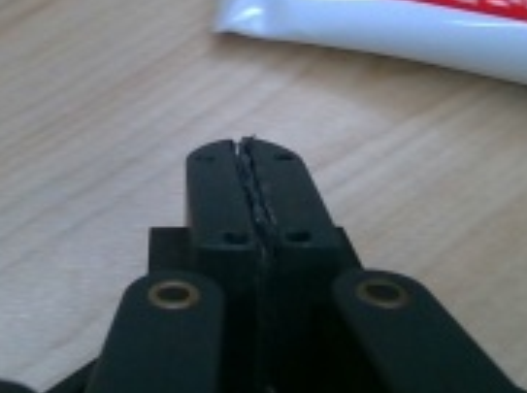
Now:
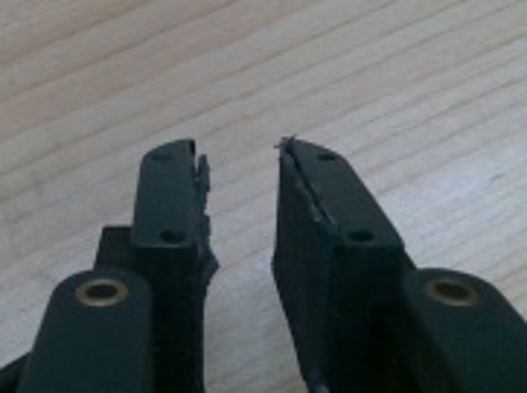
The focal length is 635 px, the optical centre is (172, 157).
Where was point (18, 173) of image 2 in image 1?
out of view
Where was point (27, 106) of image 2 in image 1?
out of view
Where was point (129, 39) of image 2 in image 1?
out of view
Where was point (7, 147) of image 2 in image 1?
out of view
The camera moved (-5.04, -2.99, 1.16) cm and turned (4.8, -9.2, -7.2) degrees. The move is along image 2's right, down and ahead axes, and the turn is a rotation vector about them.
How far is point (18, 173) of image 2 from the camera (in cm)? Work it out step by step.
In image 1: out of view, so can't triangulate
Estimated depth: about 15.1 cm
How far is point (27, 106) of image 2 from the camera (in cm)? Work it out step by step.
In image 1: out of view, so can't triangulate
Estimated depth: about 15.9 cm
